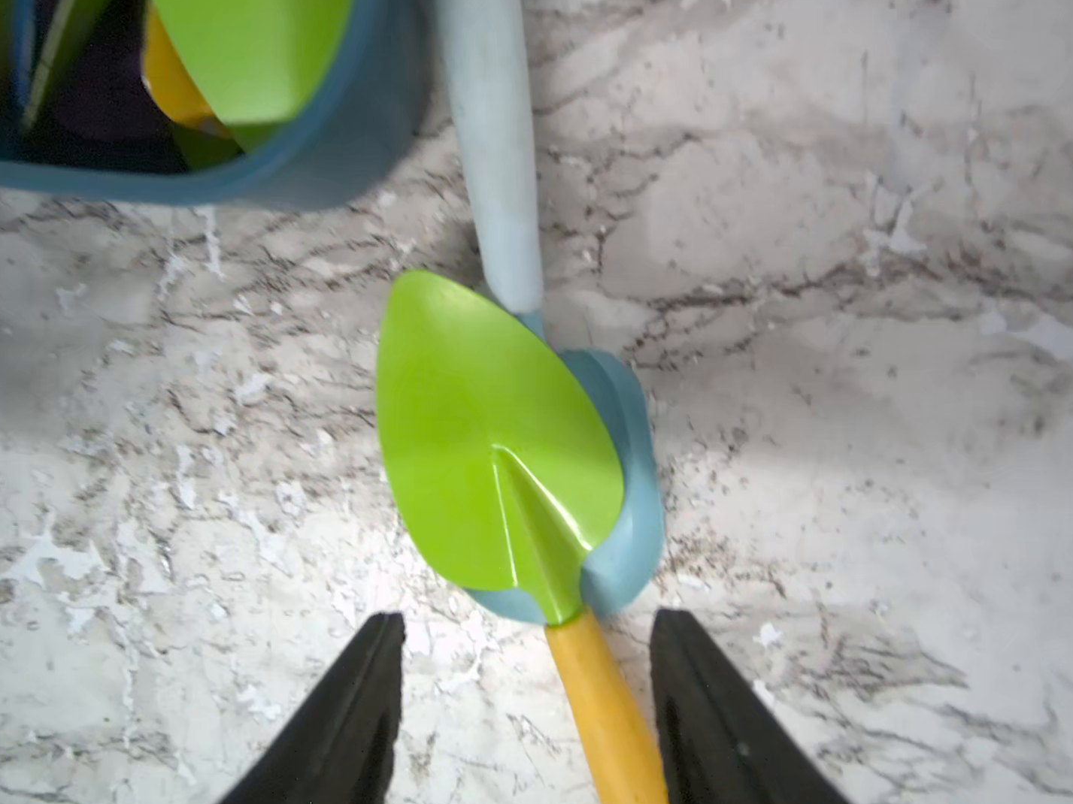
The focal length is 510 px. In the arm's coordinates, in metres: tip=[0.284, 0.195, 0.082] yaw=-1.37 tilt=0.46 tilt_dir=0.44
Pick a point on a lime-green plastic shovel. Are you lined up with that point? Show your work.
Lime-green plastic shovel: at (504, 467)
Where the gripper would land: (541, 525)
Gap right in the image ≈ -0.013 m
Gap up in the image ≈ 0.017 m
Image right, in the arm's axes = (cos(yaw), sin(yaw)) = (cos(-1.37), sin(-1.37)) = (0.199, -0.980)
Image up, in the arm's axes = (-sin(yaw), cos(yaw)) = (0.980, 0.199)
Move = gap right · image right + gap up · image up = -0.013 · (0.199, -0.980) + 0.017 · (0.980, 0.199) = (0.014, 0.016) m
Goal = tip + move = (0.284, 0.195) + (0.014, 0.016) = (0.298, 0.211) m
Distance to move = √(0.014² + 0.016²) = 0.021 m
Lined up (within 0.02 m)? 0.021 ≥ 0.02, so no
